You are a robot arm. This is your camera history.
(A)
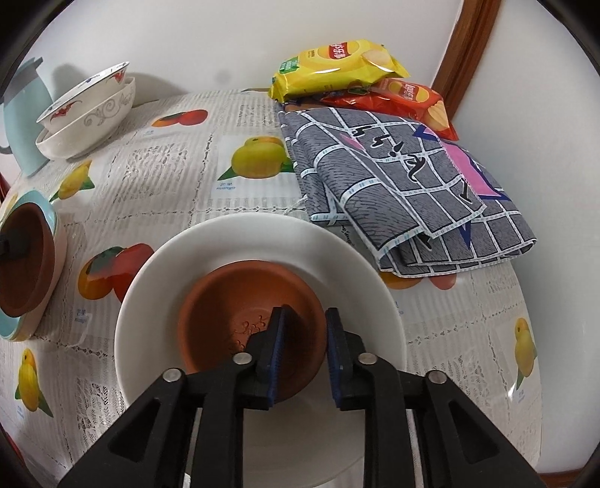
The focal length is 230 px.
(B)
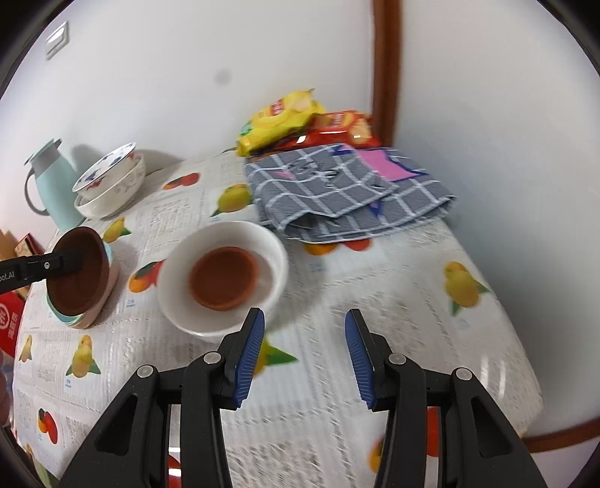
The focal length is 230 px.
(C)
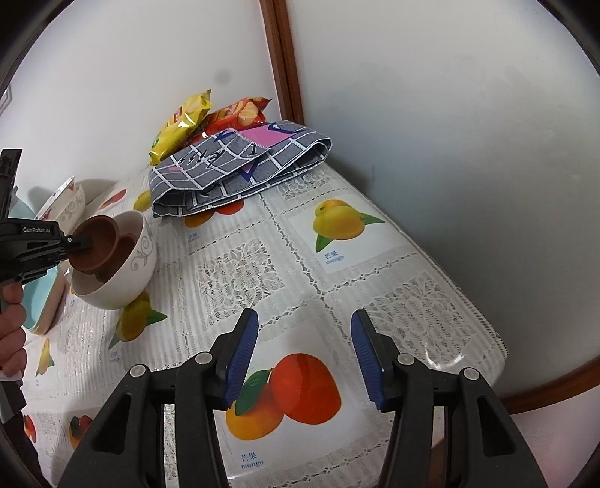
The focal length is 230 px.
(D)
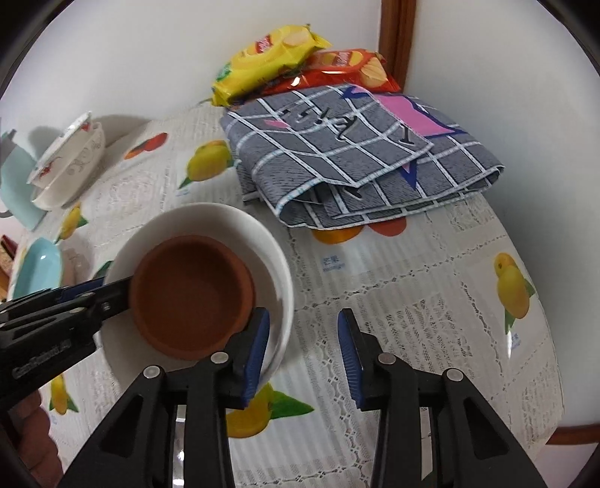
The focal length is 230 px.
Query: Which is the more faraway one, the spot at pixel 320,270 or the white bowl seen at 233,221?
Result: The spot at pixel 320,270 sits farther back.
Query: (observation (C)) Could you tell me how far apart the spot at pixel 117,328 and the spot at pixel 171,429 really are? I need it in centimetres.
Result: Roughly 13.2 cm in a straight line.
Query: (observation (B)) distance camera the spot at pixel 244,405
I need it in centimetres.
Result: Approximately 16.5 cm.
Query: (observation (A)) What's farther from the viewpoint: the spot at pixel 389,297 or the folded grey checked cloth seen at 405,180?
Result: The folded grey checked cloth seen at 405,180, by depth.
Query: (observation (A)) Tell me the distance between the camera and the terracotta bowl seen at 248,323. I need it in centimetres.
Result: I'd say 11.8 cm.
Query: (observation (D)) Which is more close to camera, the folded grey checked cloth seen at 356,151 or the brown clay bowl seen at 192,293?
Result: The brown clay bowl is in front.
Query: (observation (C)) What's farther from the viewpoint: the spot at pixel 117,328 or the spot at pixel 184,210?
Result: The spot at pixel 184,210 sits farther back.
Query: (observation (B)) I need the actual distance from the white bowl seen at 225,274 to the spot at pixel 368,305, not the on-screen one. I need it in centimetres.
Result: It comes to 14.4 cm.
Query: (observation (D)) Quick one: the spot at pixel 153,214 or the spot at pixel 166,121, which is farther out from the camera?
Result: The spot at pixel 166,121 is the farther one.
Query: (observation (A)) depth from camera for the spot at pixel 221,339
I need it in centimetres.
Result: Somewhere near 11.2 cm.
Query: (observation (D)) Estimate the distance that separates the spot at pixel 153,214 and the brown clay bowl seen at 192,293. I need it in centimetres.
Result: Best guess: 14.0 cm.
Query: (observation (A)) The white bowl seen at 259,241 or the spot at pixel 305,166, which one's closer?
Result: Looks like the white bowl seen at 259,241.
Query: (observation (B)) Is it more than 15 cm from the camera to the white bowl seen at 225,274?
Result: yes
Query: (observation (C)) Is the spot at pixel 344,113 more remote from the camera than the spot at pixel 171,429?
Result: yes
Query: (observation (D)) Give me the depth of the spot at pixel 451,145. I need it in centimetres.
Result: Around 18.7 cm.
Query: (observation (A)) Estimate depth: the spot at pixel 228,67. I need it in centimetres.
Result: The spot at pixel 228,67 sits about 28.9 cm away.
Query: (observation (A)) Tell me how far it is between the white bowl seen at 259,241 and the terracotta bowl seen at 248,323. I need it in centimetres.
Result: Looks like 4.5 cm.
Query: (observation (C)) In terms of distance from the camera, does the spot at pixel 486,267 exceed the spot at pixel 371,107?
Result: no
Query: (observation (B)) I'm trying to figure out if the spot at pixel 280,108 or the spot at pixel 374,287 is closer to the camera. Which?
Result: The closer one is the spot at pixel 374,287.
